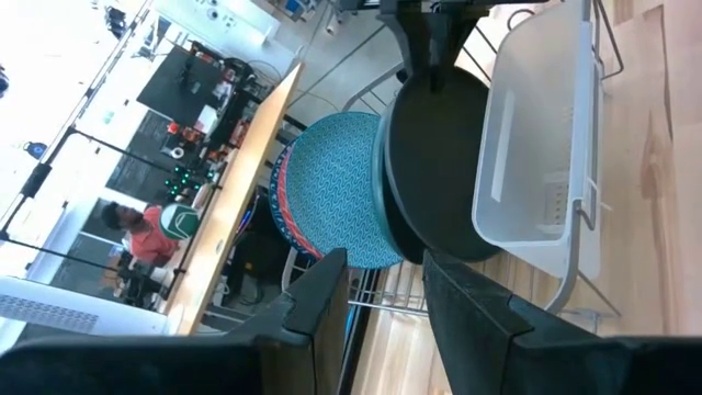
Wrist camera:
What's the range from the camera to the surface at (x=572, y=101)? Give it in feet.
Approx. 1.1 ft
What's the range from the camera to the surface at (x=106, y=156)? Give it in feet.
Approx. 8.9 ft
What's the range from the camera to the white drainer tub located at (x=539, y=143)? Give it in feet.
Approx. 1.0 ft
